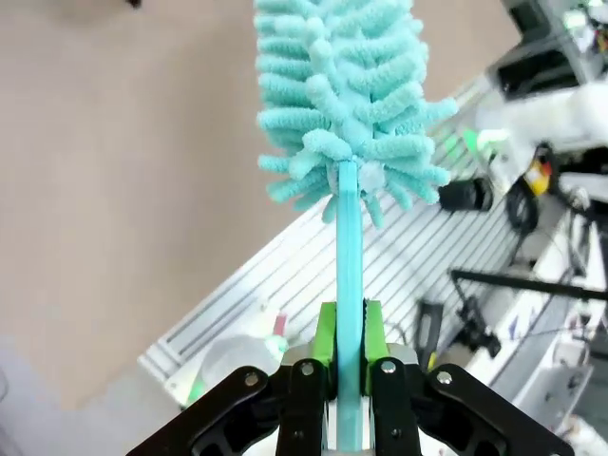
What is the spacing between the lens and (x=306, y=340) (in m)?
0.620

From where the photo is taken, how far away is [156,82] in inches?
14.82

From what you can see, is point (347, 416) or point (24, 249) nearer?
point (347, 416)

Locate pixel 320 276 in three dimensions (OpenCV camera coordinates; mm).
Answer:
(28, 80, 632)

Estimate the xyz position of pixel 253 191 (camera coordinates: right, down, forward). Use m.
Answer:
(-0.066, -0.053, 0.431)

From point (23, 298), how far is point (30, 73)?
0.287 meters

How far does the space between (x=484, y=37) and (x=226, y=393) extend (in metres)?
0.823

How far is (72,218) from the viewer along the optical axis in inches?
13.64

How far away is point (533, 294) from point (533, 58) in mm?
1922

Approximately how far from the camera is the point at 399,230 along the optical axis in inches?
27.41

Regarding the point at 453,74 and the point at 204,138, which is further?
the point at 453,74

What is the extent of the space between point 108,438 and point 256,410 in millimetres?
1552

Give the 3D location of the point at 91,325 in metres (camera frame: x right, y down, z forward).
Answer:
(-0.263, 0.114, 0.359)

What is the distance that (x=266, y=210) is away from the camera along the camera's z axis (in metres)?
0.439

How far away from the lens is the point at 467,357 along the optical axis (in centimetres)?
70.9

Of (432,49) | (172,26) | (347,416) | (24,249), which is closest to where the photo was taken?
(347,416)

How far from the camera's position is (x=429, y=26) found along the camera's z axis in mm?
543

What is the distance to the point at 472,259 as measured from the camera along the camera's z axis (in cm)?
78.9

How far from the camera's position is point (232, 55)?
412mm

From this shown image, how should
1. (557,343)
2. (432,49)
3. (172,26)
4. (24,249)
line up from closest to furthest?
(24,249) < (172,26) < (432,49) < (557,343)

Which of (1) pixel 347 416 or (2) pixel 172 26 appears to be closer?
(1) pixel 347 416

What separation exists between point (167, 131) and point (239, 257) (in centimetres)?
18.2

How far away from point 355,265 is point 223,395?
65 millimetres
